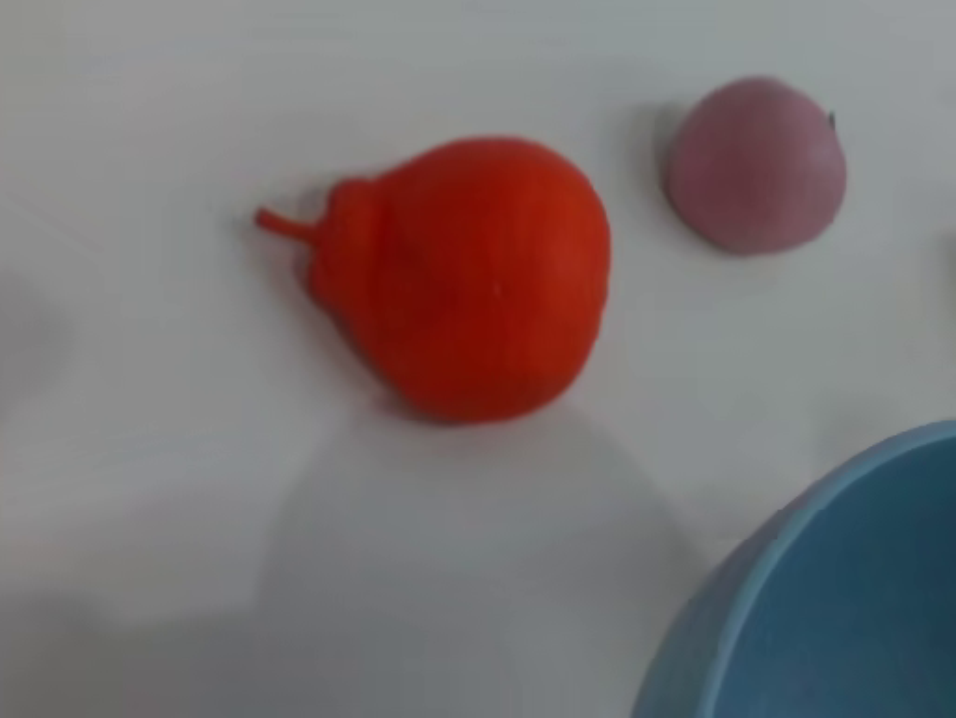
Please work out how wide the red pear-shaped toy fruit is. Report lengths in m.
0.082 m

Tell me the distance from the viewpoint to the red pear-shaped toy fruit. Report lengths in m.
0.303 m

